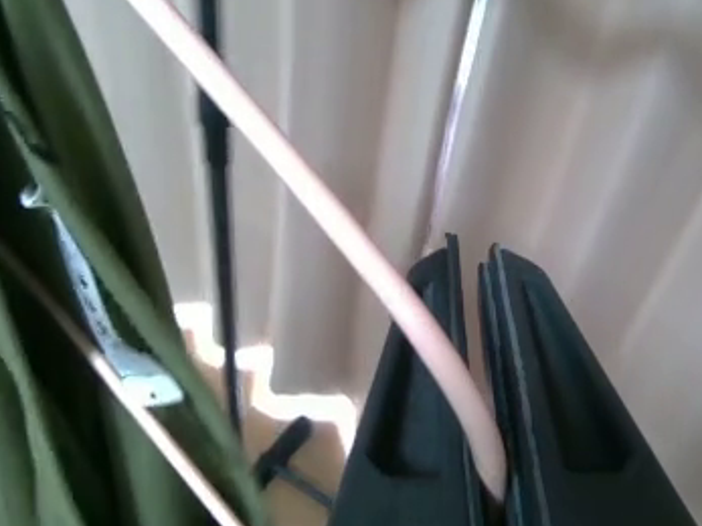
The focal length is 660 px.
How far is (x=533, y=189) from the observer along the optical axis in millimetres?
696

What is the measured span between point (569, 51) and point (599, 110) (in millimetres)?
61

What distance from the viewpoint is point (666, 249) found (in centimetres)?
63.0

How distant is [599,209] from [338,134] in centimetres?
33.3

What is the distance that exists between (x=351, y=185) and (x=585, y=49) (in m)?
0.386

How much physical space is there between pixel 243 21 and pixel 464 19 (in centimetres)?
26.6

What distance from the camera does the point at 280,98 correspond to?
0.829m

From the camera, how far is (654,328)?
696 millimetres

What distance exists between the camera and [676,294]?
652mm

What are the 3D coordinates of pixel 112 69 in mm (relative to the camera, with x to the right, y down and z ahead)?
(-315, -257, 931)

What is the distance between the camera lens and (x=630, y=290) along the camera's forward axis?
26.99 inches

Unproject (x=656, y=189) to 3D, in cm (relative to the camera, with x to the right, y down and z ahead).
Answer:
(29.0, -7.1, 60.0)

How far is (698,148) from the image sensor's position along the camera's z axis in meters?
0.551

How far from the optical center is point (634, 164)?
1.968 feet

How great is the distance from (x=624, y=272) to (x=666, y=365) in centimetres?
13.4

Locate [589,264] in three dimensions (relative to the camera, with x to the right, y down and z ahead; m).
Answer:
(0.263, 0.001, 0.700)

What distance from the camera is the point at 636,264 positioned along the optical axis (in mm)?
663
